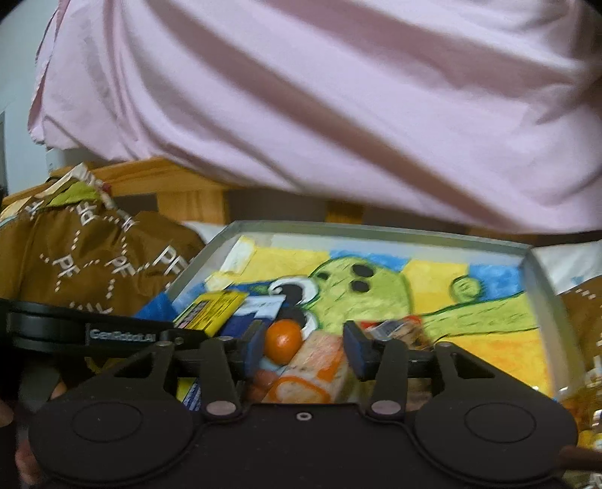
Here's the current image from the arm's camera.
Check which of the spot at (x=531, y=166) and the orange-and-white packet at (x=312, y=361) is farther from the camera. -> spot at (x=531, y=166)
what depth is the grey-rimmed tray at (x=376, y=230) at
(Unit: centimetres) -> 29.4
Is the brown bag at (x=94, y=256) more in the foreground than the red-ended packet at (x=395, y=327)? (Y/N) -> N
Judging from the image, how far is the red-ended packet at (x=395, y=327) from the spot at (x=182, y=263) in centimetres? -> 21.9
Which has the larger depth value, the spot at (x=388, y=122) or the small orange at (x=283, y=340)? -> spot at (x=388, y=122)
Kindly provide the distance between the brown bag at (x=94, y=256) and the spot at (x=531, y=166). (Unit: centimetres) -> 53.9
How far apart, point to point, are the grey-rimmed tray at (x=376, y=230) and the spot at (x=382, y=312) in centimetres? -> 9.6
